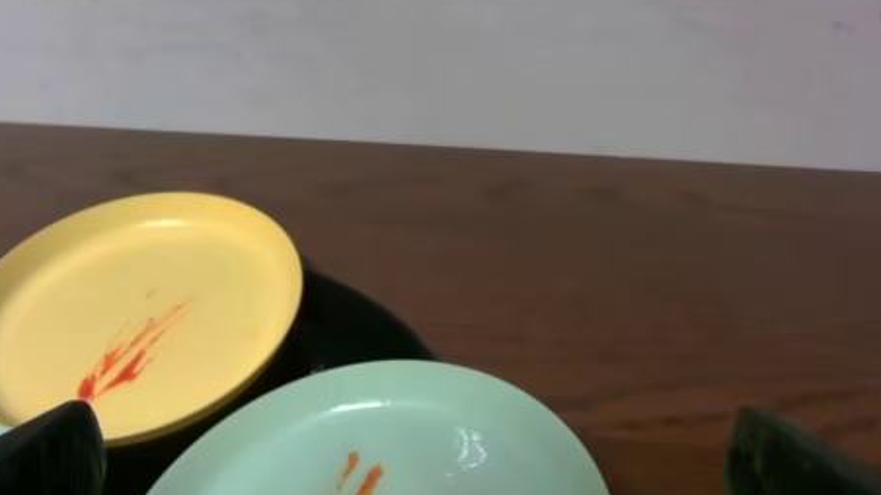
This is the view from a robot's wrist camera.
the yellow plate at (x=131, y=310) offset left or right (meters; use signs: + is right) = -0.167
fingertip plane to the yellow plate at (x=131, y=310) (meters) = 0.253
